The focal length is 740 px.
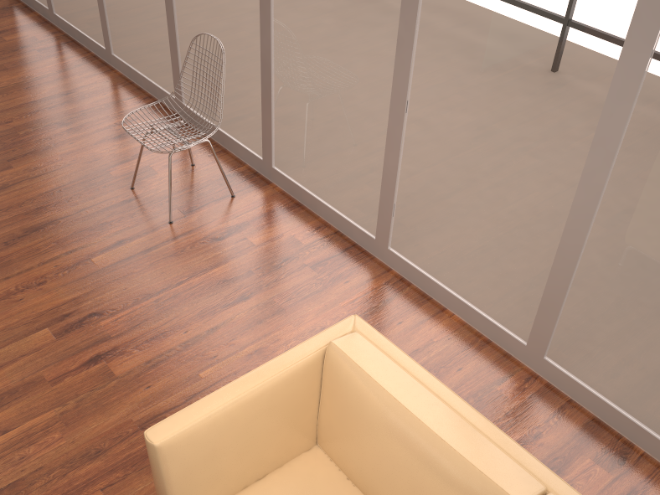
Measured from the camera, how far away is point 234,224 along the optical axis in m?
4.31

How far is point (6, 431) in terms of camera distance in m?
3.06

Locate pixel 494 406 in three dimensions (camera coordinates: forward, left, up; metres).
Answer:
(3.31, -0.74, -0.71)

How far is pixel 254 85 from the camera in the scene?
4.41 m

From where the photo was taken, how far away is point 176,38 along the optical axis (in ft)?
16.0

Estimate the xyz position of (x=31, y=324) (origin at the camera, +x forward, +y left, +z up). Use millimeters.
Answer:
(3580, 1482, -380)

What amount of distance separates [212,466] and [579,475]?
161cm

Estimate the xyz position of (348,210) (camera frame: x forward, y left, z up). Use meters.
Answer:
(4.15, -0.10, 0.20)

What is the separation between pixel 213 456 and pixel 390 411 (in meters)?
0.58

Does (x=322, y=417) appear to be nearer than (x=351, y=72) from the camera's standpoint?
Yes

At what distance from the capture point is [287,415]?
244 centimetres

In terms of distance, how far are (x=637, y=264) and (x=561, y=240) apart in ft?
1.07

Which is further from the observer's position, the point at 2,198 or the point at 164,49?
the point at 164,49

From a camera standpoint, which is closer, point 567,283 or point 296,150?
point 567,283

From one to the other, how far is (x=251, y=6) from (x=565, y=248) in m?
2.18

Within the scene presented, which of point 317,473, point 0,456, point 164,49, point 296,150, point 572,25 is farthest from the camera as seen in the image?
point 164,49

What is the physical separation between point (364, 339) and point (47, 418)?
1572mm

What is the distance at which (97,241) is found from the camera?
13.5 feet

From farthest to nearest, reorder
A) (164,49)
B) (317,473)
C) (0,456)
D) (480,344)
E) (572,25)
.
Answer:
(164,49)
(480,344)
(0,456)
(572,25)
(317,473)

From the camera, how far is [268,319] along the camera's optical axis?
145 inches

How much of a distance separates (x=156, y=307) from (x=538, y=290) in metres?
1.85

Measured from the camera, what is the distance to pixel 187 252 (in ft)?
13.4

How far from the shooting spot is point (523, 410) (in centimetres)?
330
